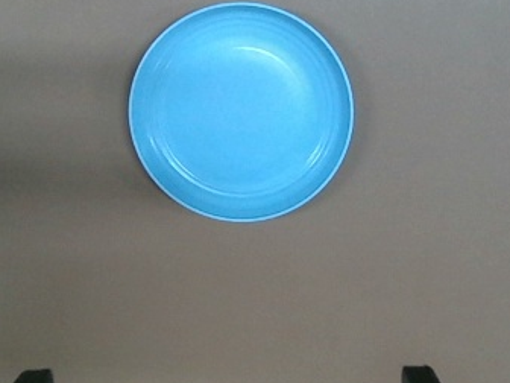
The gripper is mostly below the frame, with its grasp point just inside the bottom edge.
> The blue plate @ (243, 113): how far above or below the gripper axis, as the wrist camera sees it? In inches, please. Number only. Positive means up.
2.4
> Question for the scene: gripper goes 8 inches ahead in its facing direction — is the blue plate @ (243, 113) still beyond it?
Yep.
